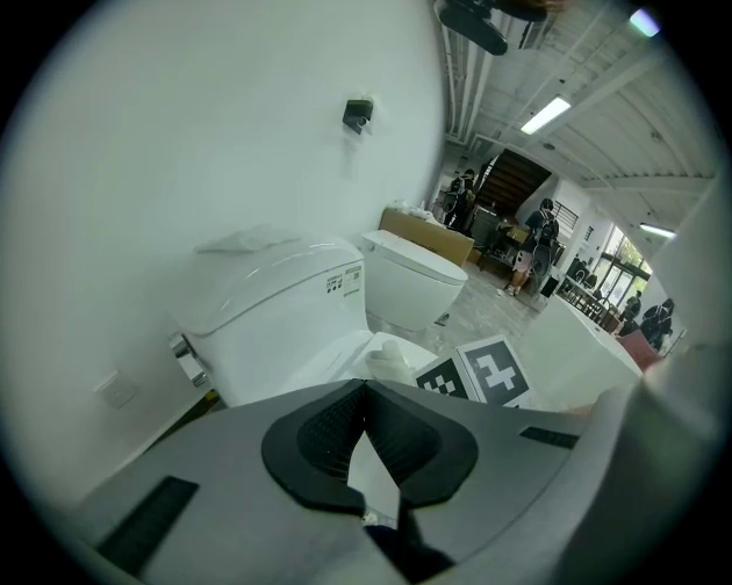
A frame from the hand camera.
Question: Please verify whether the lens is less than 1.7 metres from the surface at column 465, row 224. Reply YES or NO.
Answer: NO.

Question: Give the depth of the surface at column 480, row 182 relative to the camera.
Answer: 3.97 metres.

Question: How far is the surface at column 406, row 161 from me, looking through this camera?
Answer: 1.45 metres.

Question: Please report the distance between the lens and the surface at column 400, row 431.
Answer: 0.07 metres.

Question: What is the Euclidean distance between the surface at column 262, row 337 and the surface at column 384, row 207?
Answer: 1.51 metres.

Question: Along the viewing direction, how far away is the surface at column 384, row 207?
Answer: 1.45 metres.

Question: Taking the surface at column 262, row 337 as the reference, how far behind it is the surface at column 320, row 141 in depth?
Answer: 0.29 metres.

Question: What's the straight distance from the surface at column 480, row 182 over to the surface at column 400, row 431?
Answer: 5.98 metres.

